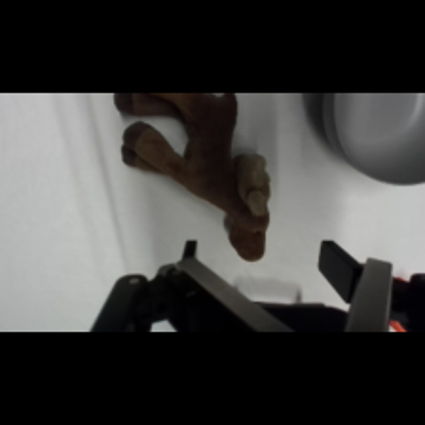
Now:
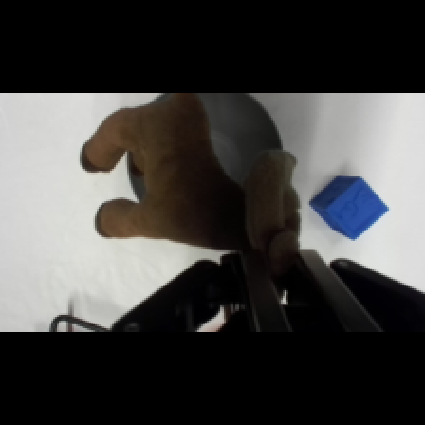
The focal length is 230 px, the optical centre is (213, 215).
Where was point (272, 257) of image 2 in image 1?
on the gripper
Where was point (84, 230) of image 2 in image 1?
hidden
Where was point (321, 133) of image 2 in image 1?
out of view
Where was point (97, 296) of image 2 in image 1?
[261, 277]
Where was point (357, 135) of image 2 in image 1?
out of view
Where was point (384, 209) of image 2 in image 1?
out of view
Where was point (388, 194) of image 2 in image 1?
out of view
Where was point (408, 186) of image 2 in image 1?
out of view
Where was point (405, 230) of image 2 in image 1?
out of view
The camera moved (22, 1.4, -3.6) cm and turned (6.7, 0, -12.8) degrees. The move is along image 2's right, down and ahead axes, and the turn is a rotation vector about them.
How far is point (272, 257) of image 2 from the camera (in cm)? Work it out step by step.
Same point in image 1: it moves with the camera, so can't triangulate
Depth ≈ 10.9 cm
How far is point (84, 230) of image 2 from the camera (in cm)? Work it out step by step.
Same point in image 1: hidden, so can't triangulate
Depth ≈ 33.4 cm
